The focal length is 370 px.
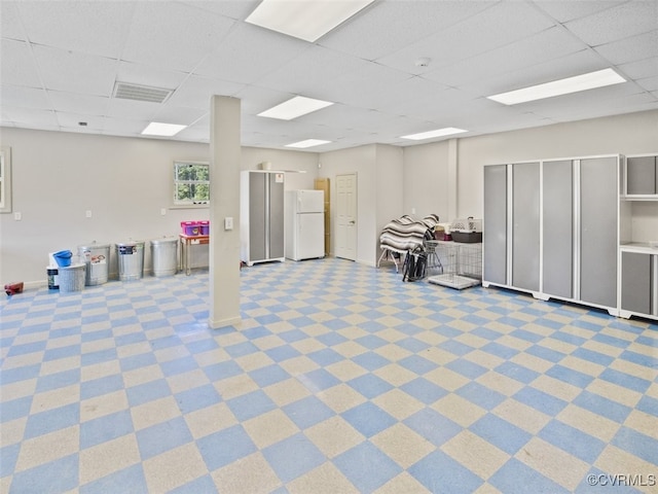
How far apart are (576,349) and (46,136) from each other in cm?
788

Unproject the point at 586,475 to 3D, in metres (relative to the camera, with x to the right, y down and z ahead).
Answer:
(1.32, 1.17, 1.88)

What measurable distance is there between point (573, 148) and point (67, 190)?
319 inches

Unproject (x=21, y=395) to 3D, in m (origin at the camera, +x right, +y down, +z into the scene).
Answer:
(-2.23, 1.08, 2.66)

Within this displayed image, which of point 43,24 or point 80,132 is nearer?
point 43,24

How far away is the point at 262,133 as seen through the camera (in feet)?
21.0

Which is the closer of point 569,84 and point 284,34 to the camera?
point 284,34

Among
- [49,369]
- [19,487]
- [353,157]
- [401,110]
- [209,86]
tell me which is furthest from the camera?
[353,157]

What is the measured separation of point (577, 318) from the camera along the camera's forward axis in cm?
432

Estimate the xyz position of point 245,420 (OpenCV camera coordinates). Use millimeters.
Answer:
(-541, 1118, 2369)

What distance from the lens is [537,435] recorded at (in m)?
2.20

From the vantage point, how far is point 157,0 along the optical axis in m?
2.15

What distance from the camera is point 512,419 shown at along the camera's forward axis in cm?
237

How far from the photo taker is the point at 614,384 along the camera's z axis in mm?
2783

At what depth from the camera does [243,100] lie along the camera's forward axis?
13.9ft

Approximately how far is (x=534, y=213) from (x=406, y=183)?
3294mm

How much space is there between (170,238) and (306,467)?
19.6ft

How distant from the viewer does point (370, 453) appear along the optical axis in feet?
6.76

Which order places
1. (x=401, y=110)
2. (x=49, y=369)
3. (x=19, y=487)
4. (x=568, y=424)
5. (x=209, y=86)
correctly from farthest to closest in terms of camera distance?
(x=401, y=110)
(x=209, y=86)
(x=49, y=369)
(x=568, y=424)
(x=19, y=487)

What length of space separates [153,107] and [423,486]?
15.7 ft

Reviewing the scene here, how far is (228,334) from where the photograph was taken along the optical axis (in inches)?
151

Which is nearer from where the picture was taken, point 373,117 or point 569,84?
point 569,84

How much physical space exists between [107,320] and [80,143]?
3.70 metres
